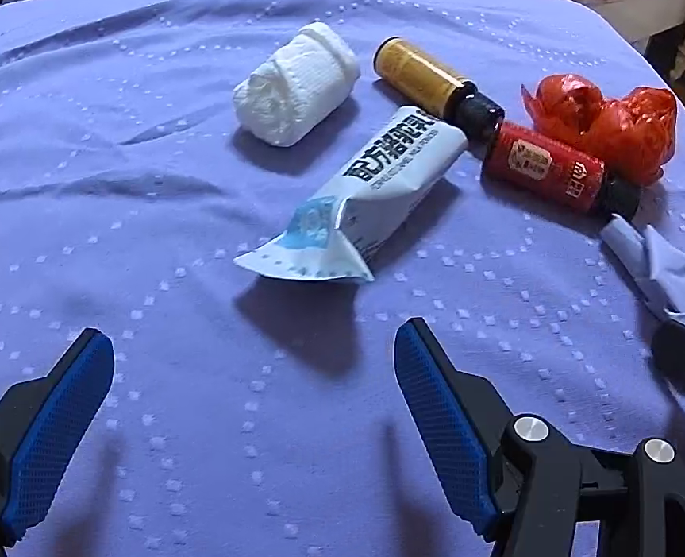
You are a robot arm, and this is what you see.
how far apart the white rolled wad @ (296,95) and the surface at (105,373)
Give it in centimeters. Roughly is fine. Roughly 13 cm in a straight line.
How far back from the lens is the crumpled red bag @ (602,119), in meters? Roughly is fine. 0.18 m or so.
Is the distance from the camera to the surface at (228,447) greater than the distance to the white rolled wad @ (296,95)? nope
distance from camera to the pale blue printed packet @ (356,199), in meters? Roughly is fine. I'd say 0.15 m.
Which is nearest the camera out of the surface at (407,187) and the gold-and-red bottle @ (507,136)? The surface at (407,187), it seems.
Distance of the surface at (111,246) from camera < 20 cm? yep
